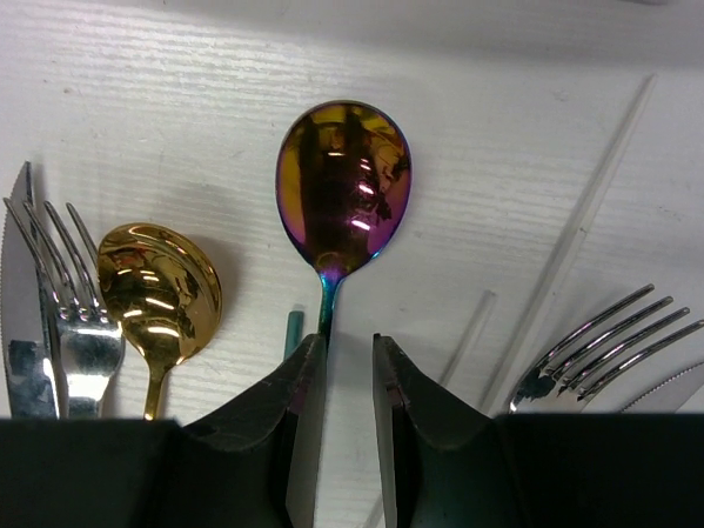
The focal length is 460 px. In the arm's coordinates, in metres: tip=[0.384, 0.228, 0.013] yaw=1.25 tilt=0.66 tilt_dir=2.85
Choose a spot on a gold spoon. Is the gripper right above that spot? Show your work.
Gold spoon: at (159, 282)
Where the gripper would land: (348, 335)
Offset right in the image: about -0.054 m
Offset up in the image: about 0.023 m
Image right, in the arm's axes = (cos(yaw), sin(yaw)) = (cos(1.25), sin(1.25)) = (0.315, 0.949)
Image up, in the arm's axes = (-sin(yaw), cos(yaw)) = (-0.949, 0.315)
Move = offset right * image right + offset up * image up = -0.054 * (0.315, 0.949) + 0.023 * (-0.949, 0.315) = (-0.039, -0.044) m
Goal = tip + move = (0.384, 0.228) + (-0.039, -0.044) = (0.345, 0.184) m
Length of the move = sqrt((-0.039)^2 + (-0.044)^2) = 0.059 m
Lined up (within 0.02 m)? 0.059 >= 0.02, so no
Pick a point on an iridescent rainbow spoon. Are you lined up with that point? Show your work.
Iridescent rainbow spoon: at (344, 164)
Where the gripper would land: (348, 335)
Offset right in the image: about 0.000 m
Offset up in the image: about 0.056 m
Image right, in the arm's axes = (cos(yaw), sin(yaw)) = (cos(1.25), sin(1.25)) = (0.315, 0.949)
Image up, in the arm's axes = (-sin(yaw), cos(yaw)) = (-0.949, 0.315)
Move = offset right * image right + offset up * image up = 0.000 * (0.315, 0.949) + 0.056 * (-0.949, 0.315) = (-0.053, 0.018) m
Goal = tip + move = (0.384, 0.228) + (-0.053, 0.018) = (0.331, 0.246) m
Length of the move = sqrt((-0.053)^2 + 0.018^2) = 0.056 m
Lined up (within 0.02 m)? 0.056 >= 0.02, so no
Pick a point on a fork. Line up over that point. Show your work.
Fork: at (88, 347)
Where the gripper would land: (348, 335)
Offset right in the image: about -0.091 m
Offset up in the image: about -0.004 m
Image right, in the arm's axes = (cos(yaw), sin(yaw)) = (cos(1.25), sin(1.25)) = (0.315, 0.949)
Image up, in the arm's axes = (-sin(yaw), cos(yaw)) = (-0.949, 0.315)
Move = offset right * image right + offset up * image up = -0.091 * (0.315, 0.949) + (-0.004) * (-0.949, 0.315) = (-0.025, -0.088) m
Goal = tip + move = (0.384, 0.228) + (-0.025, -0.088) = (0.359, 0.140) m
Length of the move = sqrt((-0.025)^2 + (-0.088)^2) = 0.091 m
Lined up already (within 0.02 m)? 0.091 >= 0.02, so no
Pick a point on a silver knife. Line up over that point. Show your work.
Silver knife: at (678, 387)
Where the gripper would land: (348, 335)
Offset right in the image: about 0.114 m
Offset up in the image: about -0.019 m
Image right, in the arm's axes = (cos(yaw), sin(yaw)) = (cos(1.25), sin(1.25)) = (0.315, 0.949)
Image up, in the arm's axes = (-sin(yaw), cos(yaw)) = (-0.949, 0.315)
Move = offset right * image right + offset up * image up = 0.114 * (0.315, 0.949) + (-0.019) * (-0.949, 0.315) = (0.054, 0.102) m
Goal = tip + move = (0.384, 0.228) + (0.054, 0.102) = (0.438, 0.330) m
Length of the move = sqrt(0.054^2 + 0.102^2) = 0.115 m
Lined up already (within 0.02 m)? 0.115 >= 0.02, so no
